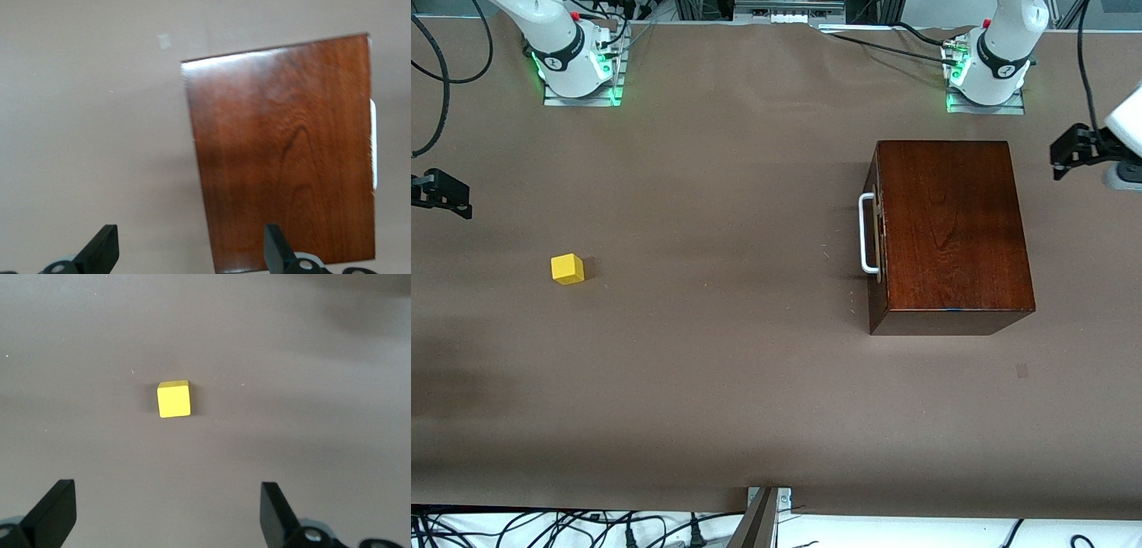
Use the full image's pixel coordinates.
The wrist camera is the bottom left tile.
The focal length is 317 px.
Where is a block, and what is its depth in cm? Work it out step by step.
Position in the image: (174, 399)
Edge pixels: (158, 400), (190, 397)
Span in pixels = sqrt((190 - 158)^2 + (400 - 397)^2) = 32 px
Physical span ≈ 5.2 cm
Depth = focal length * physical span / span in pixels = 317 * 5.2 / 32 = 51.5 cm
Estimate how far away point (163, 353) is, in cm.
54.1
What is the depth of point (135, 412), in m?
0.56
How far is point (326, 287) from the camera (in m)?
0.51
